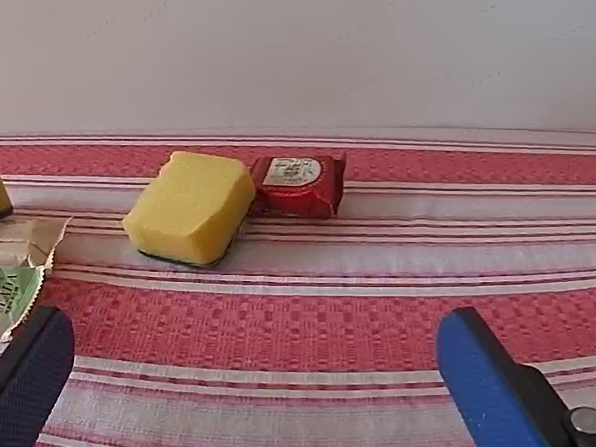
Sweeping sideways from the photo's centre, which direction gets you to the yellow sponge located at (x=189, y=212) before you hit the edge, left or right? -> left
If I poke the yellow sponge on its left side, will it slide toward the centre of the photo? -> yes
